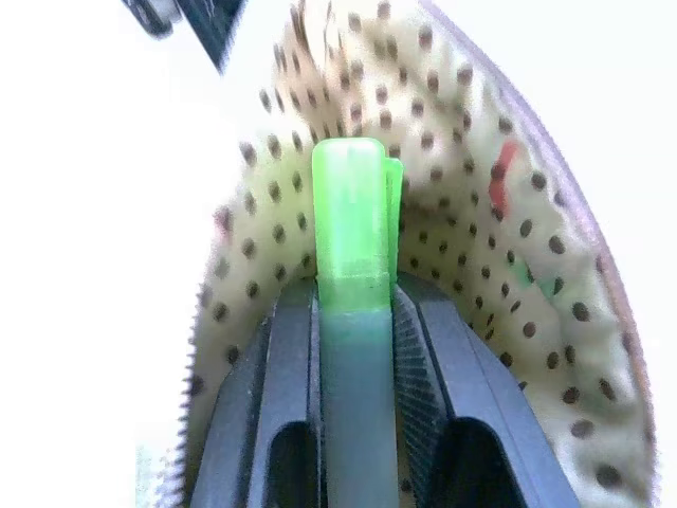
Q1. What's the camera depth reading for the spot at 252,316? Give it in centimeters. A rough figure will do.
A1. 8 cm

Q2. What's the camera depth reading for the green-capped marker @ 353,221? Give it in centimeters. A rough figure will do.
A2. 8 cm

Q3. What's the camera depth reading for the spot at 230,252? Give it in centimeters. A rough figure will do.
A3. 7 cm

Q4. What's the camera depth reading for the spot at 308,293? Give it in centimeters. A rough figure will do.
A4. 8 cm

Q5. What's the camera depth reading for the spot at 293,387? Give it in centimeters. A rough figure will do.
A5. 6 cm

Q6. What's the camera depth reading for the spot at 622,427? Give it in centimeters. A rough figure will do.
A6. 6 cm

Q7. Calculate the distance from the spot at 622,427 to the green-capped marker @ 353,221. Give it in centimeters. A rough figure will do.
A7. 6 cm

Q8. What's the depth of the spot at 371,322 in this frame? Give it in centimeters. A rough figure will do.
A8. 8 cm

